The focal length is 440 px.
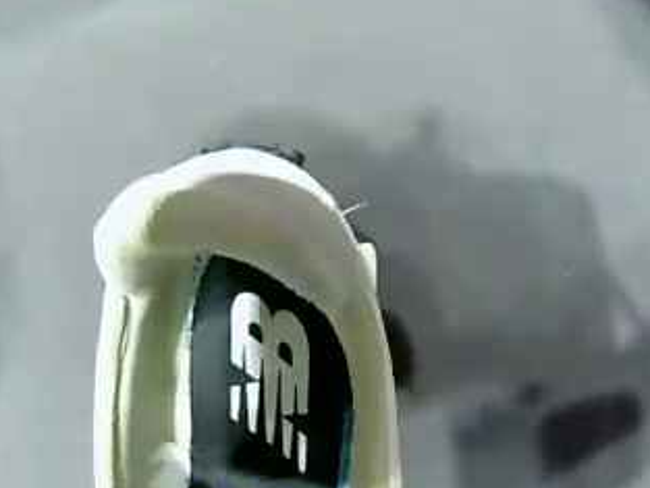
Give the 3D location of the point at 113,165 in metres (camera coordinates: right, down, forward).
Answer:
(-0.094, -0.040, 0.182)

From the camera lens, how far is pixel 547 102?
0.206m

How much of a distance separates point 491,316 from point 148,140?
17.3 centimetres

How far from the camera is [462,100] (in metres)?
0.200

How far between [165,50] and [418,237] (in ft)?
0.485

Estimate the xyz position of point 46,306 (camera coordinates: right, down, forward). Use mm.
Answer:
(-126, 23, 171)

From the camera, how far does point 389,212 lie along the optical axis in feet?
0.622

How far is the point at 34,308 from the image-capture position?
17.0cm

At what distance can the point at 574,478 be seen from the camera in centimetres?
18.4

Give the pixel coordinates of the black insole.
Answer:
(266,378)

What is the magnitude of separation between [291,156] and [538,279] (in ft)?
0.414

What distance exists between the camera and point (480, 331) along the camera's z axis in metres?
0.187

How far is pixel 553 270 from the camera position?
0.194m

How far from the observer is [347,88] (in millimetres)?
196

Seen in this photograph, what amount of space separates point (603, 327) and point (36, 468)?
298mm

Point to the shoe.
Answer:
(131, 387)
